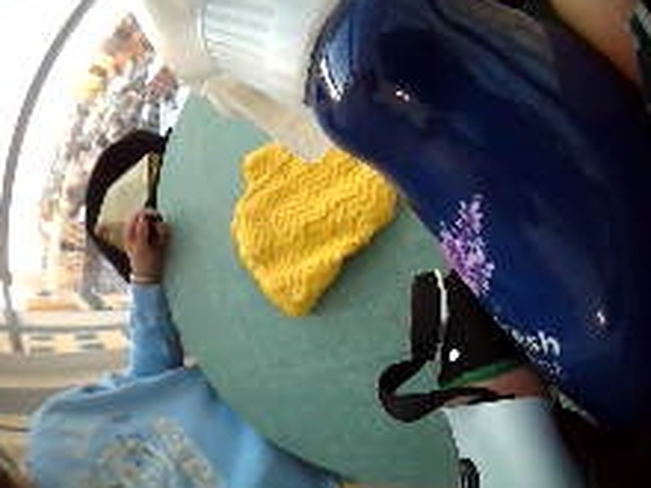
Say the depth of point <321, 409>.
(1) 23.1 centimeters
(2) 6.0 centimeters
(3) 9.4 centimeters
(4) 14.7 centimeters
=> (1) 23.1 centimeters
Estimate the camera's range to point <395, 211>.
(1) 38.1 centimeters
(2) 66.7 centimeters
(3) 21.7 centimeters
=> (3) 21.7 centimeters
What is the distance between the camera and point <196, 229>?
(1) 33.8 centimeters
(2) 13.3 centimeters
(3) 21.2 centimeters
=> (1) 33.8 centimeters
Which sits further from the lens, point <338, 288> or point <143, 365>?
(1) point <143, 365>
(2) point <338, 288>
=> (1) point <143, 365>
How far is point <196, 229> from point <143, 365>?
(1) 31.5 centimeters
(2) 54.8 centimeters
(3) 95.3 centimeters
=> (1) 31.5 centimeters
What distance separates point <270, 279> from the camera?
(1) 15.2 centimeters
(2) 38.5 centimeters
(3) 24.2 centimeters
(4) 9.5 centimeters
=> (3) 24.2 centimeters
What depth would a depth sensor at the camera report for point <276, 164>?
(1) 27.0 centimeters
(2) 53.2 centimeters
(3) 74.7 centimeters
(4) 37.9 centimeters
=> (1) 27.0 centimeters
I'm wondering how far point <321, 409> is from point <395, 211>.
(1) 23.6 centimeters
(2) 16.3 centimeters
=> (1) 23.6 centimeters
